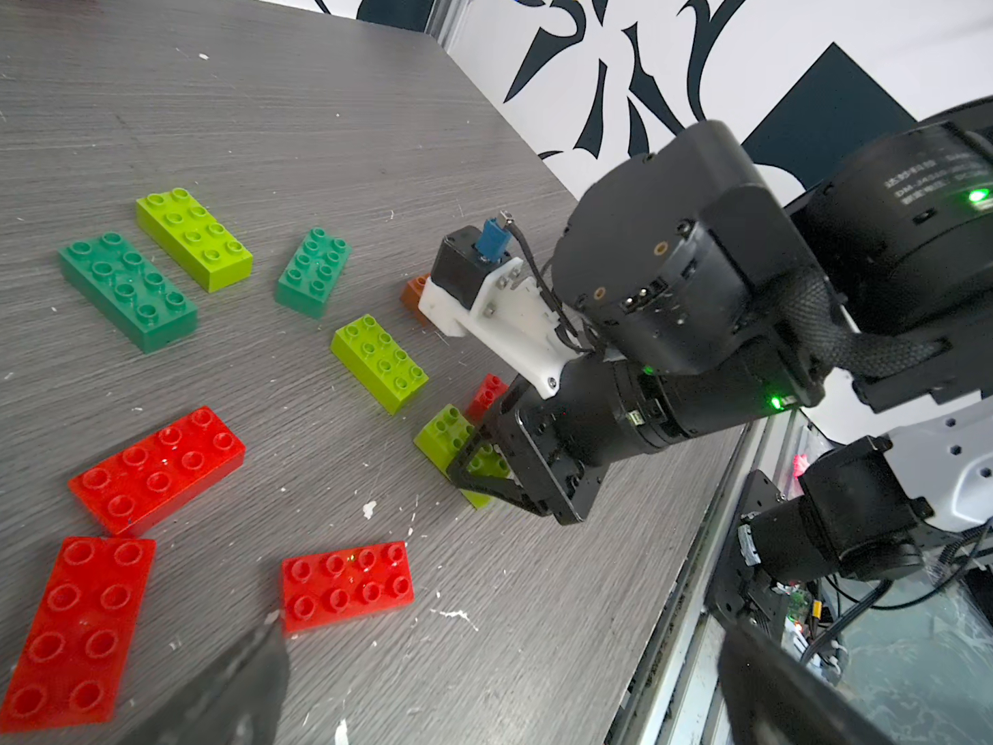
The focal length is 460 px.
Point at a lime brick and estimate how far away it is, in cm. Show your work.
Pixel: (176, 220)
Edges: (173, 258), (213, 217)
Apparent size = √((213 − 173)² + (258 − 217)²) = 57 px
True size ≈ 3.6 cm
Depth = focal length × true size ÷ apparent size = 460 × 3.6 ÷ 57 = 29.1 cm
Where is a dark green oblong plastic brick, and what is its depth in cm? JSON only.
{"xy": [316, 265], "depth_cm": 33.5}
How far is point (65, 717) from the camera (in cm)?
16.4
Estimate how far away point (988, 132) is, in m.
0.153
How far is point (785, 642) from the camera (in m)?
0.393
